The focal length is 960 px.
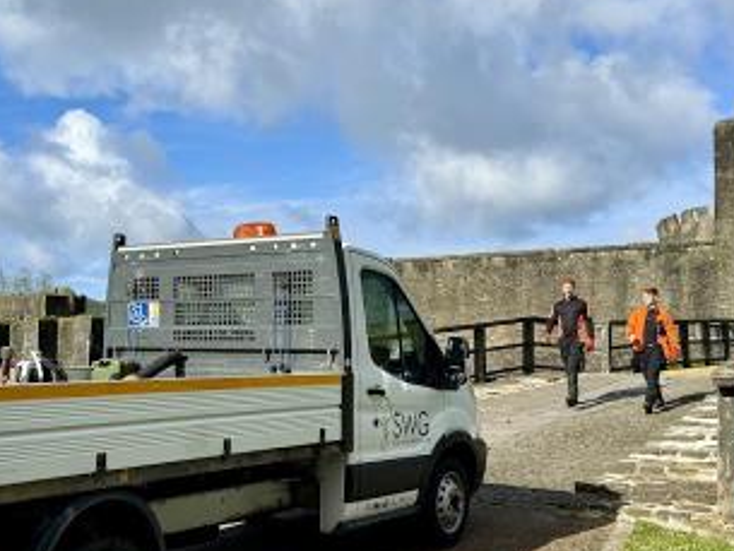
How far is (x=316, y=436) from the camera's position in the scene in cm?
623

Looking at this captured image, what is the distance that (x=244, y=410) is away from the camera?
5564mm

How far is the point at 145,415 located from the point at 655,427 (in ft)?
31.6

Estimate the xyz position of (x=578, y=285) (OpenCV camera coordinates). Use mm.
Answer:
(6857, 352, 32083)

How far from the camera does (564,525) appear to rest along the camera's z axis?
341 inches

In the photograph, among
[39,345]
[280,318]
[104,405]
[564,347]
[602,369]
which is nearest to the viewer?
[104,405]

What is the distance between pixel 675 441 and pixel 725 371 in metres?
2.55

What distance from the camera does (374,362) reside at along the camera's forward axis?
6958 mm

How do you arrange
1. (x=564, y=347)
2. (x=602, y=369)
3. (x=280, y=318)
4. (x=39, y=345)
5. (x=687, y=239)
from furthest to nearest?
(x=687, y=239) > (x=602, y=369) > (x=564, y=347) > (x=39, y=345) > (x=280, y=318)

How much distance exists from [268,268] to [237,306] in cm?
39

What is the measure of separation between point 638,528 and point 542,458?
3.22 metres

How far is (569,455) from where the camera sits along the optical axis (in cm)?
1156

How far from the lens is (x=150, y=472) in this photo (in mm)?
4970

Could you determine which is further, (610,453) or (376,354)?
(610,453)

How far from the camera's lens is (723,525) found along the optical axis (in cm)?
813

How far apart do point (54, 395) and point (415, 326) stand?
12.2 feet

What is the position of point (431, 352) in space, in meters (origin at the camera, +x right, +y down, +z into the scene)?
(0.51, 0.62, 7.78)

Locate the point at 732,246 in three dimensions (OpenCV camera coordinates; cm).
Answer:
(1141, -86, 3129)

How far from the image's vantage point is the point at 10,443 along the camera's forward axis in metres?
4.23

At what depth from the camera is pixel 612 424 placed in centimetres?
1339

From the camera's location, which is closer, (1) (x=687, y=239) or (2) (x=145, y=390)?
(2) (x=145, y=390)

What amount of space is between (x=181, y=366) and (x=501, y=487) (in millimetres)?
4487

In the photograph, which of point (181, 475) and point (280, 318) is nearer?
point (181, 475)
